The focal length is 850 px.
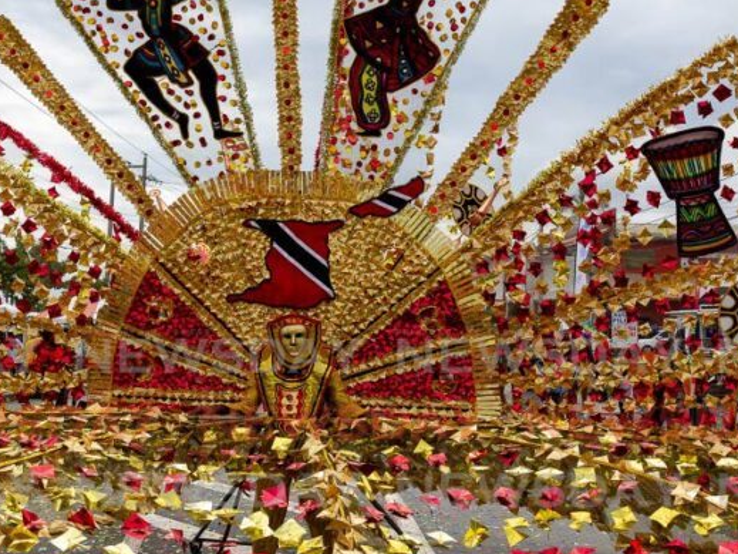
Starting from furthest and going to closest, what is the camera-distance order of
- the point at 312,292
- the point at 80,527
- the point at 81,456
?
the point at 312,292 > the point at 81,456 > the point at 80,527

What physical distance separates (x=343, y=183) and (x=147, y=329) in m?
1.05

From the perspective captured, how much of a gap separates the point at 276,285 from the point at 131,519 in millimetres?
1422

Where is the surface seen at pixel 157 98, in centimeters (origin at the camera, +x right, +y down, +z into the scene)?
(-94, -79, 374)

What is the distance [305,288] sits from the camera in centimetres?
334

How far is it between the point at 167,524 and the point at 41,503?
949mm

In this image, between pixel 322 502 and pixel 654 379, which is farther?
pixel 654 379

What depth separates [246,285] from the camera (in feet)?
11.7

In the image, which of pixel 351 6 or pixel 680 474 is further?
pixel 351 6

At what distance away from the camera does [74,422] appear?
9.70 ft

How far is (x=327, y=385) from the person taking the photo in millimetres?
3459

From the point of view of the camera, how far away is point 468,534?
226 centimetres

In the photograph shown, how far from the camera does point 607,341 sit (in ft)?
11.7

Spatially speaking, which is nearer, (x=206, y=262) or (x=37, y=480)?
(x=37, y=480)

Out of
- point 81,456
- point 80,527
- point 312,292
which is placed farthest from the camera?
point 312,292

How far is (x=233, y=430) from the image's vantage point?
2852 mm

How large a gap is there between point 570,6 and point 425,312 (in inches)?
57.6

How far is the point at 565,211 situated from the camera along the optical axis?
358 cm

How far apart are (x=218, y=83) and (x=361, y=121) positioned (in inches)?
26.2

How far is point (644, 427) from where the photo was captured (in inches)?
133

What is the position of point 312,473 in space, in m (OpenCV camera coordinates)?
(-0.17, 0.56, 2.43)

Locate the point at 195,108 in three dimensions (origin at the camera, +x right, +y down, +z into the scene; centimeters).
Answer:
(-77, -74, 375)

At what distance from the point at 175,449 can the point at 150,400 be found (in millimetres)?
927
